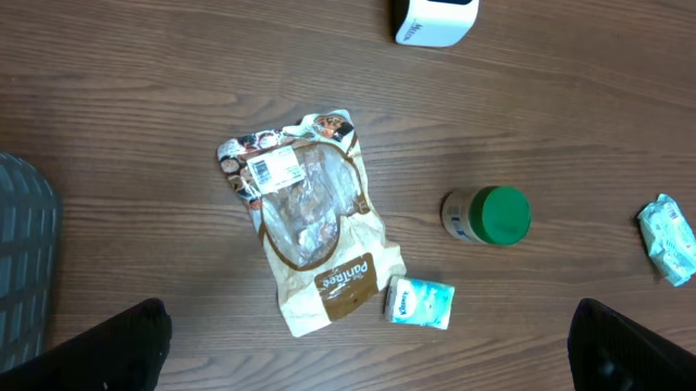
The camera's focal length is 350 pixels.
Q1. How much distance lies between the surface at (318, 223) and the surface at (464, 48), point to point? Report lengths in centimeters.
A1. 31.0

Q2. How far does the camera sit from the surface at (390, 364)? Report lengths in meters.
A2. 0.429

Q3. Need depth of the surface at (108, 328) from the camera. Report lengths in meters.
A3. 0.076

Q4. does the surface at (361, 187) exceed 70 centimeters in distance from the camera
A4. no

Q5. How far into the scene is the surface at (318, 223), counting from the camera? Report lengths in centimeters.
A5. 38.3

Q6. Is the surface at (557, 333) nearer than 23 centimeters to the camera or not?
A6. no

